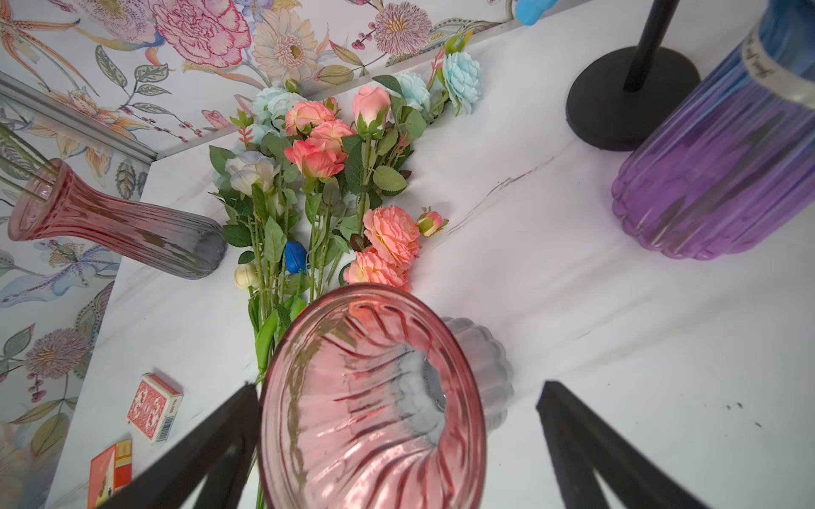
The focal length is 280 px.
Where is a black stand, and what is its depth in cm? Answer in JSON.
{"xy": [618, 104], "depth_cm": 29.5}
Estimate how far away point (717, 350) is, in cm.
22.8
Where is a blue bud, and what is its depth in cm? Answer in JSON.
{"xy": [295, 251], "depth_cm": 39.8}
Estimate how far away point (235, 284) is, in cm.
42.7
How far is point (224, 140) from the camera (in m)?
0.605
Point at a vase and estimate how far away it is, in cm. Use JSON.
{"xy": [171, 239], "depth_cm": 43.9}
